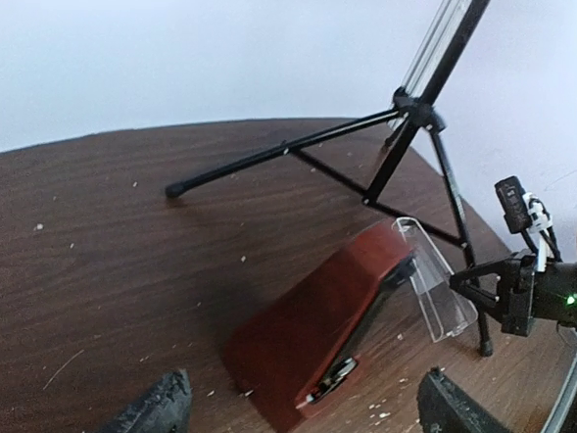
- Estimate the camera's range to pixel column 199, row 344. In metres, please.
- 0.289 m
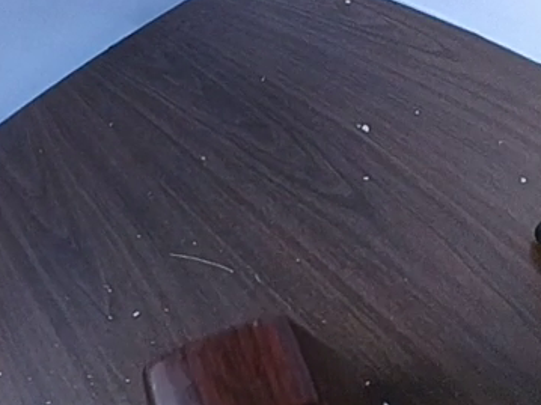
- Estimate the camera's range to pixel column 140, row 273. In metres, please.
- 0.380 m
